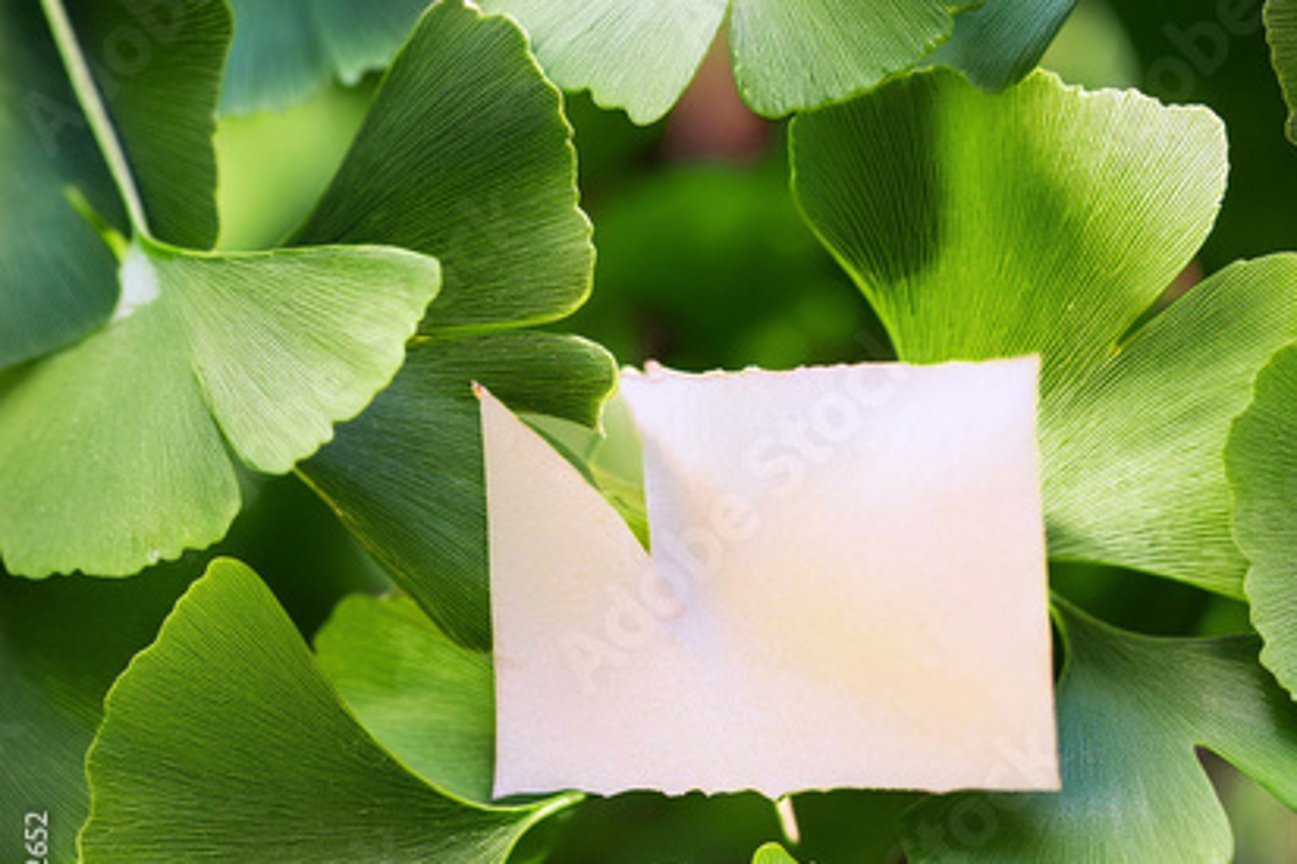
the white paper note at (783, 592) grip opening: 56 mm
